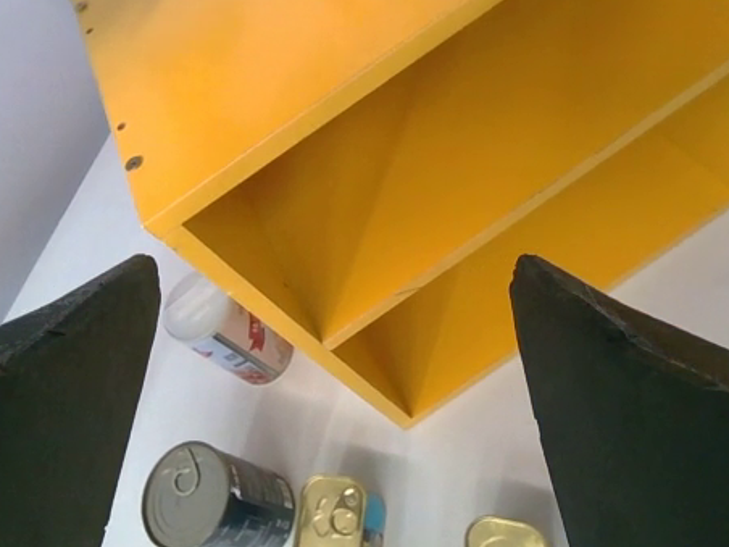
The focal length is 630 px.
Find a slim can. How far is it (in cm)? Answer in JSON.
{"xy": [339, 541], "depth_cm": 45.1}
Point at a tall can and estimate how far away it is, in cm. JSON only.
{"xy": [202, 317], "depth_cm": 51.8}
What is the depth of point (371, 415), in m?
0.544
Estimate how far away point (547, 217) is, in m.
0.567
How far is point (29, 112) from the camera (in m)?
0.882
